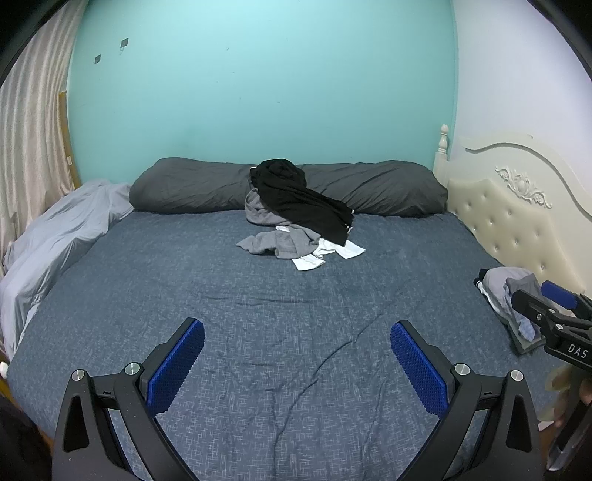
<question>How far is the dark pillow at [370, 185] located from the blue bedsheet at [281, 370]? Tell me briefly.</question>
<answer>Best guess: 989 millimetres.</answer>
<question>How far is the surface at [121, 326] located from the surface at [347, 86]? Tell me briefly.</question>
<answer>Best guess: 1526 millimetres.</answer>
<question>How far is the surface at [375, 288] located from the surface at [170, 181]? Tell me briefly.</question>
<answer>Best guess: 1081 millimetres.</answer>
